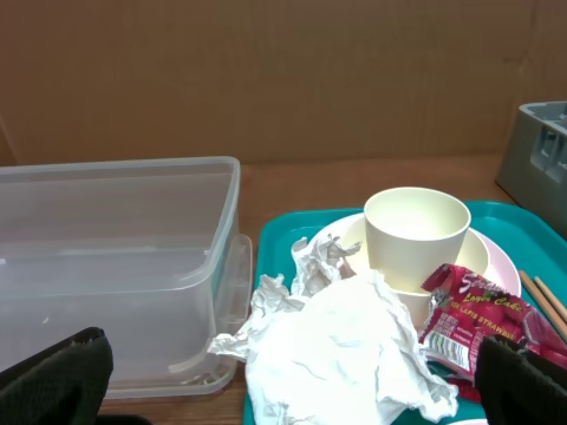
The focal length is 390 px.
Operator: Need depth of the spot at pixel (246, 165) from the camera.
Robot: Roughly 24.0 inches.
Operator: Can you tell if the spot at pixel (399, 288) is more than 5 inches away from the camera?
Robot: Yes.
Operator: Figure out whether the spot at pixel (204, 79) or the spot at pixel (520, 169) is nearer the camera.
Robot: The spot at pixel (520, 169).
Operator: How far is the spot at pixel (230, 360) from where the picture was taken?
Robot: Roughly 11.2 inches.
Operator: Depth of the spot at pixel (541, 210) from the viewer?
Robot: Roughly 16.5 inches.
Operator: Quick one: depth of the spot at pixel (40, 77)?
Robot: Roughly 22.3 inches.
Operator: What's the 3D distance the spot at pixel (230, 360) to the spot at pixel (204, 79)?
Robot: Roughly 16.4 inches.
